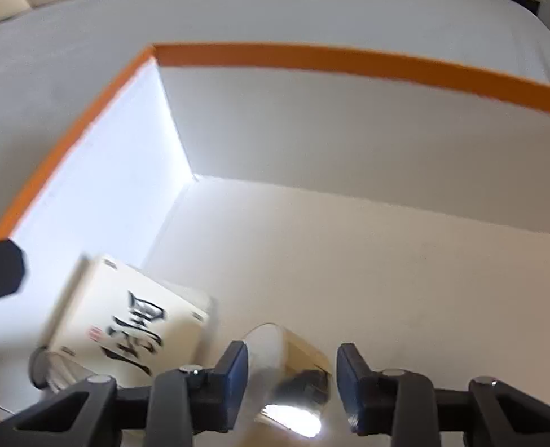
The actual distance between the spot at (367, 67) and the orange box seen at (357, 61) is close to 0.6 centimeters.
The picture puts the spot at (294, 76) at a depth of 22.8 centimeters.
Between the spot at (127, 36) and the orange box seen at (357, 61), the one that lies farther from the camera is the spot at (127, 36).
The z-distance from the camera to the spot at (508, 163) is 22.3 centimeters.
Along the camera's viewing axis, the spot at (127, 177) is 24.4 centimeters out.
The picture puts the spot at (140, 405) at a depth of 8.6 centimeters.
